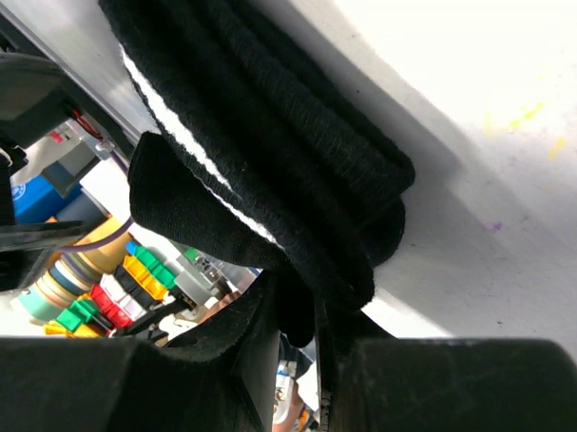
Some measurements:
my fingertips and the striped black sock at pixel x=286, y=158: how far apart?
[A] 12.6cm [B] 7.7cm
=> [B]
